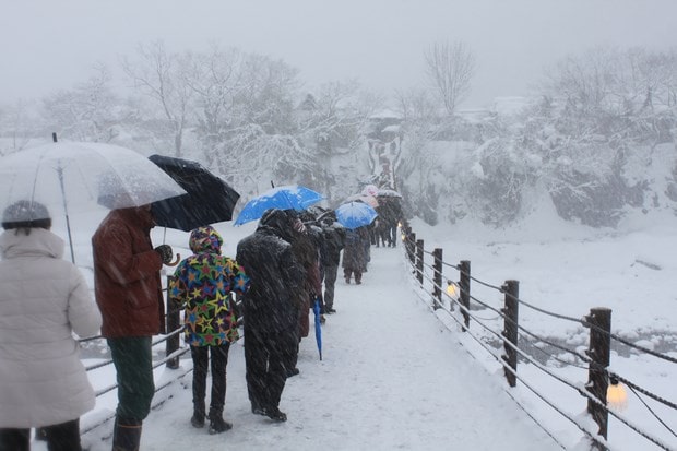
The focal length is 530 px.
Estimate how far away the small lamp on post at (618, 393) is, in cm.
427.7
